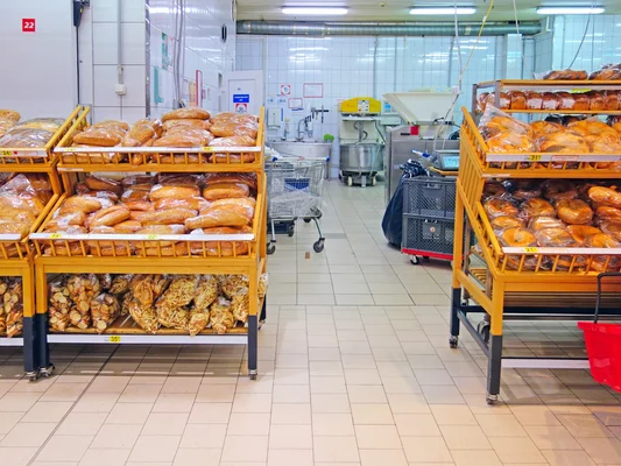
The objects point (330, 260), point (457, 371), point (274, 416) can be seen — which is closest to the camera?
point (274, 416)

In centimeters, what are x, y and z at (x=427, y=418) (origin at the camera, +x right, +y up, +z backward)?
(57, -91, -300)

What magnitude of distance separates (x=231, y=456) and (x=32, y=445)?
888mm

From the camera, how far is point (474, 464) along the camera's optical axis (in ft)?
8.48

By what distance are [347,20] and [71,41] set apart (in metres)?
9.14

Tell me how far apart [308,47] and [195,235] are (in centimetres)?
1113

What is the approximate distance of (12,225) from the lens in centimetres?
323

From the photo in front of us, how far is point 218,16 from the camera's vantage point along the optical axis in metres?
8.37

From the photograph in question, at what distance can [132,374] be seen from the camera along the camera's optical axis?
3.47 meters

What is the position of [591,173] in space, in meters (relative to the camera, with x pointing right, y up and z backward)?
(1.48, 0.32, -3.21)

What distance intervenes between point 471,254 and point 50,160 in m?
2.56

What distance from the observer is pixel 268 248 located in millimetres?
6674

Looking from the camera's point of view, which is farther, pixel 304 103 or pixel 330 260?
pixel 304 103

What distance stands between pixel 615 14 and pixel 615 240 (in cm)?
991

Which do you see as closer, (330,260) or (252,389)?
(252,389)

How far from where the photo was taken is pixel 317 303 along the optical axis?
4.89m

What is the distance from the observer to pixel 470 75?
1332 cm

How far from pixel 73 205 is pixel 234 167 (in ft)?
3.04

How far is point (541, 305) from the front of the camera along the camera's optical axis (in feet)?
11.7

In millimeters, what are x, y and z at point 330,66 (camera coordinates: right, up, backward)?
(443, 3719, -13634)

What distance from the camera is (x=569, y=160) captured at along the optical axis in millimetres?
3141

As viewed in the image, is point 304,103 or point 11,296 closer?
point 11,296

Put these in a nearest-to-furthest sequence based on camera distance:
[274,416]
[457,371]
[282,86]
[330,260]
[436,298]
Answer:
[274,416] < [457,371] < [436,298] < [330,260] < [282,86]
